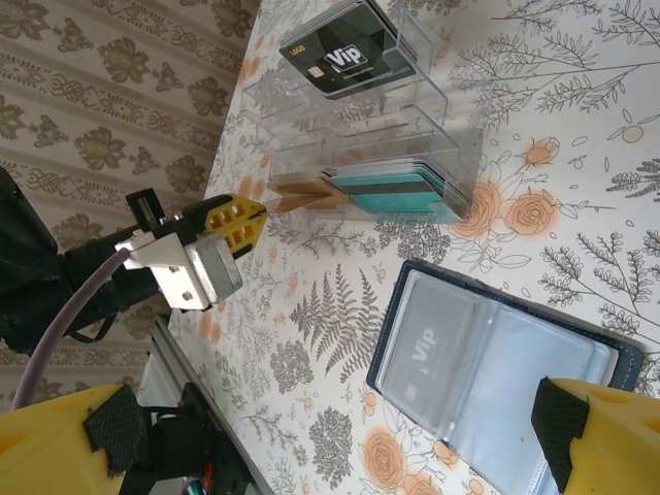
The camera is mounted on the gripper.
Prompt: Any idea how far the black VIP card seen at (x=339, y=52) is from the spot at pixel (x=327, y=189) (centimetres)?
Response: Estimated: 10.4 centimetres.

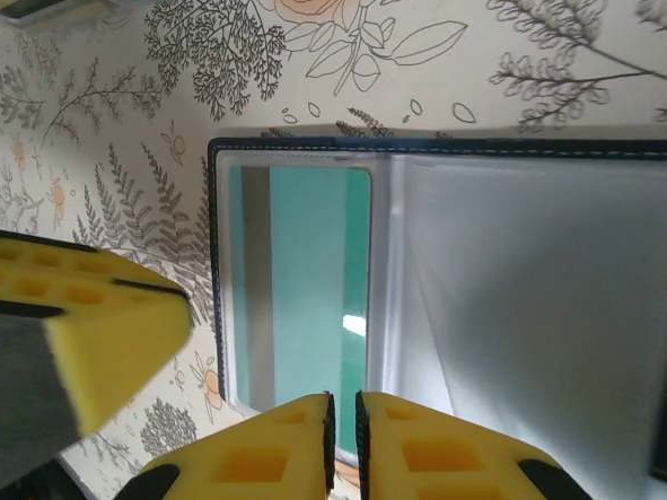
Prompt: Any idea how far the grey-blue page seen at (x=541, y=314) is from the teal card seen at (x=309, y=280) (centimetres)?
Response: Estimated: 6.6 centimetres.

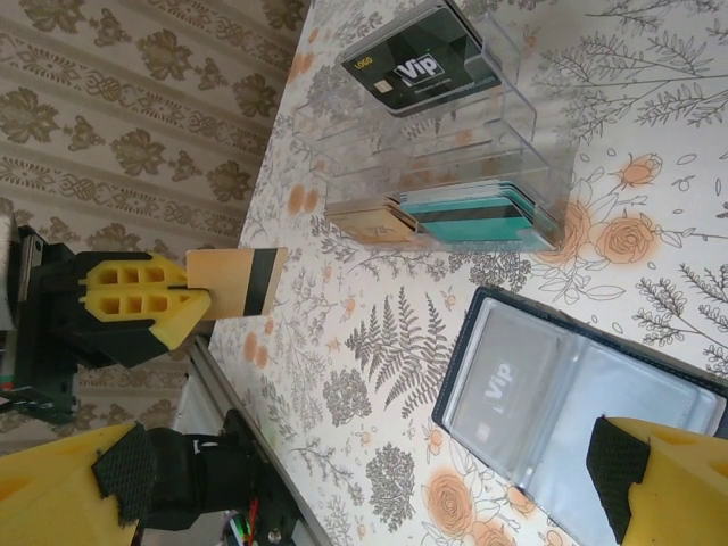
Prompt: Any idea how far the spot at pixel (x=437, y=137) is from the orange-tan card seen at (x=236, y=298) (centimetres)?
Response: Estimated: 21.7 centimetres.

